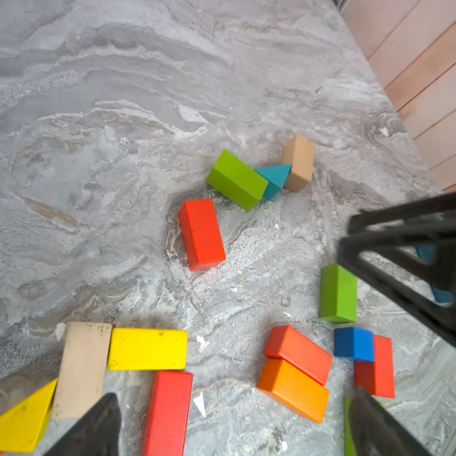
* **3D dist the lime-green wooden brick at <232, 178> to the small red wooden block at <205, 250>:** 0.080 metres
* **breadth of the small red wooden block at <205, 250>:** 0.035 metres
* **the small red wooden block at <205, 250> max extent:** 0.062 metres
* **the lime-green wooden brick at <232, 178> major axis length:** 0.058 metres
* **width across the lime-green wooden brick at <232, 178>:** 0.038 metres
